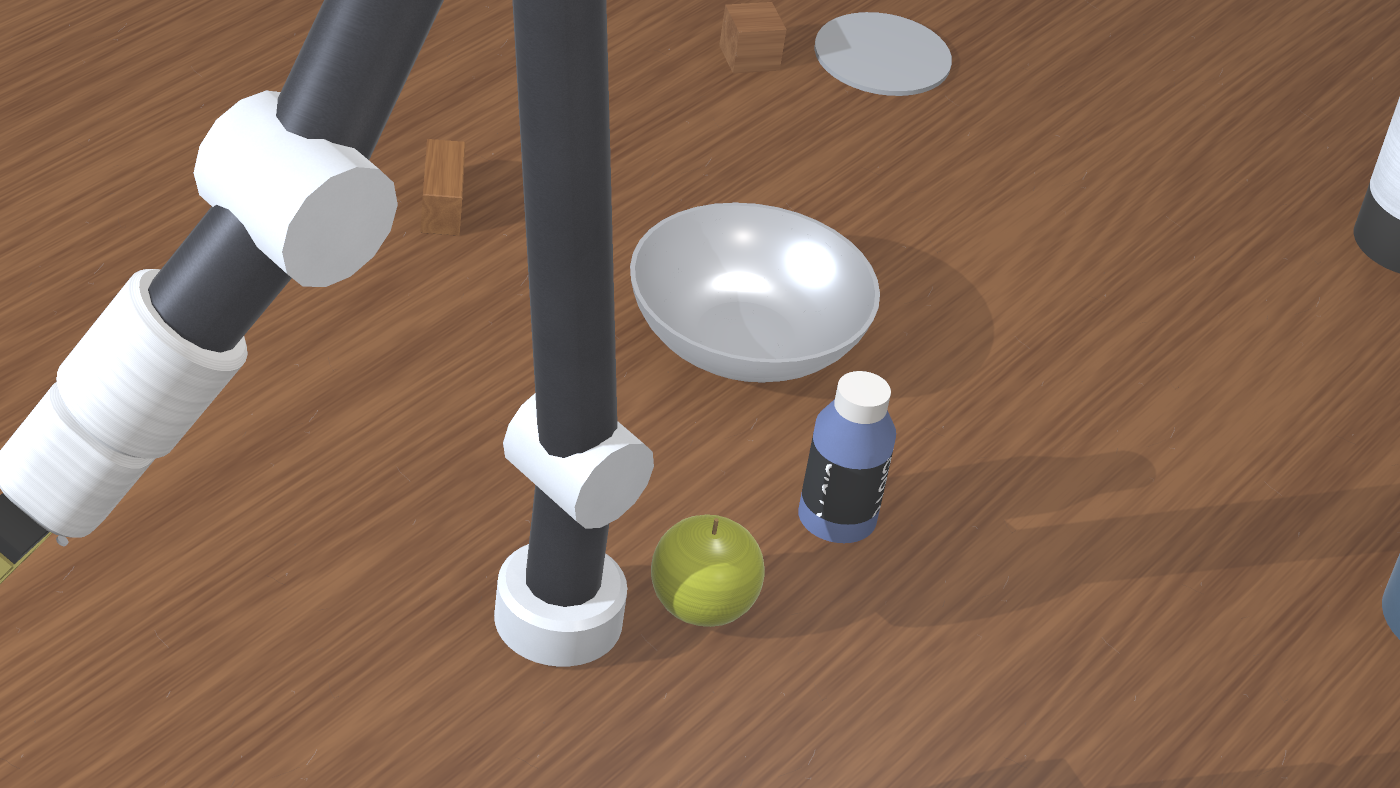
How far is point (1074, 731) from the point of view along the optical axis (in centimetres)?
147.3

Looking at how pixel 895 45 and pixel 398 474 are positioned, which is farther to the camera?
pixel 895 45

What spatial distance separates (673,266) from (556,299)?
1.356ft

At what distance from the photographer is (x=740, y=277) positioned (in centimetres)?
172.0

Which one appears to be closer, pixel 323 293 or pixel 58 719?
pixel 58 719

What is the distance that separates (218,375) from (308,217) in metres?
0.087

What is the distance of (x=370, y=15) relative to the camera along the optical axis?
102.6cm

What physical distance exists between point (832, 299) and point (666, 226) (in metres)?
0.114

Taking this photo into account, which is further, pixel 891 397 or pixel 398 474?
pixel 891 397

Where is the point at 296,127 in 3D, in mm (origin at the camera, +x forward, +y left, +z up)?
(1022, 152, 100)

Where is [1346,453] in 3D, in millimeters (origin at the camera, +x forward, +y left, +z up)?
(1676, -399, -37)

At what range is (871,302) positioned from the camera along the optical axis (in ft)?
5.459

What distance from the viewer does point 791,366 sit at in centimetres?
161.0

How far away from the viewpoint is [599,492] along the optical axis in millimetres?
1383

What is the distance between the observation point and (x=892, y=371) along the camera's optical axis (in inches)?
66.26

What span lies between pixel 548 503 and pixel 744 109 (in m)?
0.545

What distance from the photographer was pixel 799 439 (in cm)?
162.5
